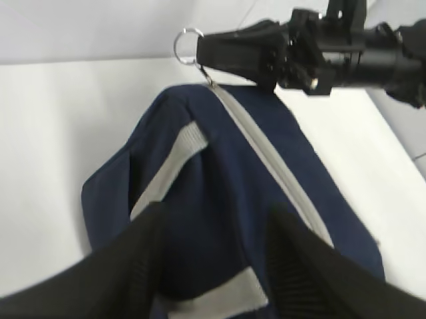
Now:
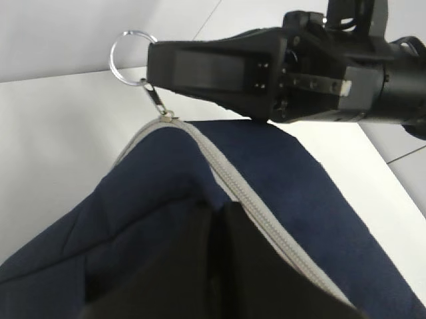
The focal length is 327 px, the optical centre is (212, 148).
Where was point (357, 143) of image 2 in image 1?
[382, 138]
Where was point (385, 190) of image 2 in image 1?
[406, 182]
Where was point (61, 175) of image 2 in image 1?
[129, 128]
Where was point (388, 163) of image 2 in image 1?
[414, 160]
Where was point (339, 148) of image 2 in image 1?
[362, 140]
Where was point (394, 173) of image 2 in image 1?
[419, 170]
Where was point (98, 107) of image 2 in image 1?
[157, 85]
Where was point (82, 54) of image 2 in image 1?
[149, 45]
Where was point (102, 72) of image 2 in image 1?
[162, 60]
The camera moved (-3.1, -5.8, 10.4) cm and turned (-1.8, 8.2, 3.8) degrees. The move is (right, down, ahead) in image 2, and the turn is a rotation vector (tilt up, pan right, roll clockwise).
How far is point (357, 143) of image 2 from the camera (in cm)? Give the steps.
Same point in image 1: (382, 138)
Lens distortion: small
Corrected for the turn = (382, 138) rotated by (1.8, -8.2, -3.8) degrees = (325, 119)
Disparity in x = 325 - 357 = -32 px
Pixels from centre = 325 - 212 = 113 px
Depth = (focal length · move right - pixels from centre · move ahead) / disparity = (327 · (-3.1) - 113 · 10.4) / (-32) = (-1013.7 - 1175.2) / (-32) = -2188.9 / (-32) = 68.4 cm
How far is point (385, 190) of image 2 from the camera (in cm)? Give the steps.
Same point in image 1: (406, 182)
Lens distortion: small
Corrected for the turn = (406, 182) rotated by (1.8, -8.2, -3.8) degrees = (348, 159)
Disparity in x = 348 - 385 = -37 px
Pixels from centre = 348 - 212 = 136 px
Depth = (focal length · move right - pixels from centre · move ahead) / disparity = (327 · (-3.1) - 136 · 10.4) / (-37) = (-1013.7 - 1414.4) / (-37) = -2428.1 / (-37) = 65.6 cm
